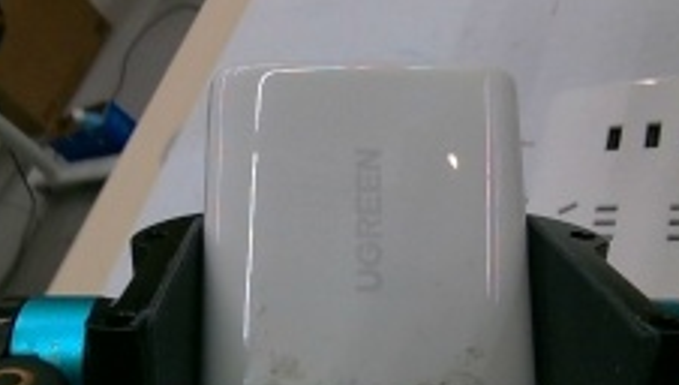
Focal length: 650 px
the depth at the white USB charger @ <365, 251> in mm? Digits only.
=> 86
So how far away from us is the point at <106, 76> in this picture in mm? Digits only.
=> 2237
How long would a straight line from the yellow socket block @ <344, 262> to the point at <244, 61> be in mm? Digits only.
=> not in the image
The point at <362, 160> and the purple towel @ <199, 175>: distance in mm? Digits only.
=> not in this picture
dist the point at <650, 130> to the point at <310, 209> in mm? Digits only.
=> 216
